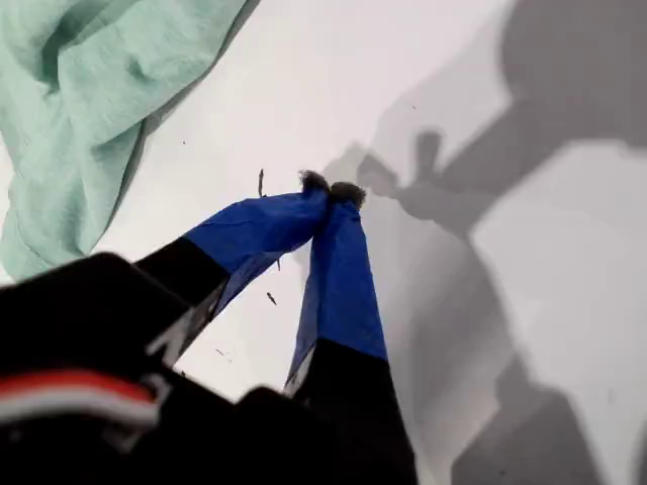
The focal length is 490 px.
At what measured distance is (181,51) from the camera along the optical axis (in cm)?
21.0

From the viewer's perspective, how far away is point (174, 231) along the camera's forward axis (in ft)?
0.809

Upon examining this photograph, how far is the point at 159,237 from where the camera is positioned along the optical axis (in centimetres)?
25.5

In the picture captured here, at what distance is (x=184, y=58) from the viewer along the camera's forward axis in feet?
0.698

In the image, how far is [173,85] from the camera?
223mm
